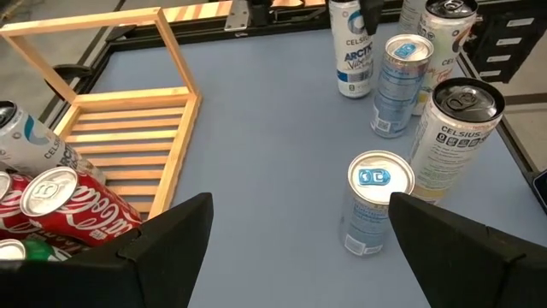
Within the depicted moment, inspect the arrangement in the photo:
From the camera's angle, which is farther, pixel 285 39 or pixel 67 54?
pixel 67 54

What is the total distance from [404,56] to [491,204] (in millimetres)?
205

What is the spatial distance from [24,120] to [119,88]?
0.976 feet

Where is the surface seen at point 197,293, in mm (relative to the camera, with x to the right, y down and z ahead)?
(-89, 155, 312)

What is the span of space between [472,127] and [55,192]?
0.376 meters

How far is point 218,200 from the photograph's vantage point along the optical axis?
381 millimetres

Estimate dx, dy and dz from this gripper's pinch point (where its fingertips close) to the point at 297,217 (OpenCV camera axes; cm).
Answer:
(1.6, 5.9, 24.2)

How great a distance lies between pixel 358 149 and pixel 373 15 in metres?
0.175

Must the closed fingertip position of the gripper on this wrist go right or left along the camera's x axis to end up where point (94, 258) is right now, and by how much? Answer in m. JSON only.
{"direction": "left", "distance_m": 0.049}

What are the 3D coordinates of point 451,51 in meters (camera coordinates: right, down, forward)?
(0.214, -0.127, 0.334)

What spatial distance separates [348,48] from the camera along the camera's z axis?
38.8 centimetres

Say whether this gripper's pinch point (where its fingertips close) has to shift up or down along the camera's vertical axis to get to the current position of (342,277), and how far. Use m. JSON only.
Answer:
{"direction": "down", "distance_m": 0.114}

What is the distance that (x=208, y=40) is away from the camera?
0.625m

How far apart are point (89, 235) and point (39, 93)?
2.122 metres

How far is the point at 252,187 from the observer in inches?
15.18

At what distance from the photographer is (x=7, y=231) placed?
0.889 feet

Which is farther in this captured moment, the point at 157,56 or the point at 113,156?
the point at 157,56

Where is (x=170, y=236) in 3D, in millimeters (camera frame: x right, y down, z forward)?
(-28, 21, 73)

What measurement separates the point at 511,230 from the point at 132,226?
1.439 ft

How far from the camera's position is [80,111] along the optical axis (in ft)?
1.696

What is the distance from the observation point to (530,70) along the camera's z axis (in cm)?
152.9

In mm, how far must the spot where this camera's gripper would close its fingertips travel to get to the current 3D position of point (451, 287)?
54

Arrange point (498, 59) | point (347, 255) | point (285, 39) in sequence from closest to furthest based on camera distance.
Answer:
point (347, 255) → point (285, 39) → point (498, 59)

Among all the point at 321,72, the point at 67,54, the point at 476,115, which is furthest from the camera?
the point at 67,54

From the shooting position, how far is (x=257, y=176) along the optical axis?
1.297 feet

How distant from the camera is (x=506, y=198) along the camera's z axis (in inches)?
12.99

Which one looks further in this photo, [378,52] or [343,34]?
[378,52]
